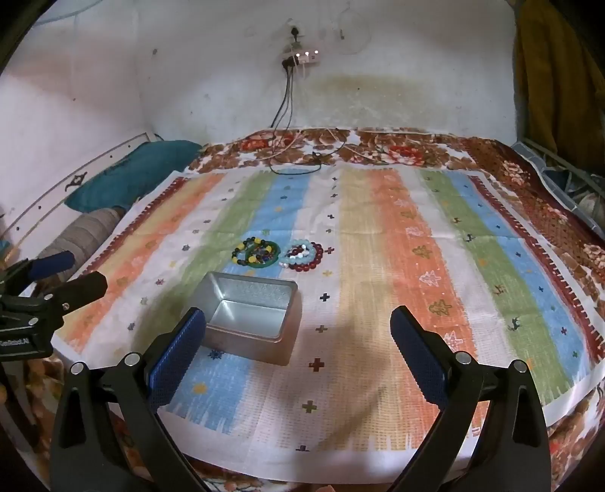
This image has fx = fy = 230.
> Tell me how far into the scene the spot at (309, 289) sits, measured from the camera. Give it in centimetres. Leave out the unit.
37.2
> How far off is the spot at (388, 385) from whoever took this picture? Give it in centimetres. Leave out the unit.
23.1
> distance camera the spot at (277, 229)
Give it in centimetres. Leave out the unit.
51.7
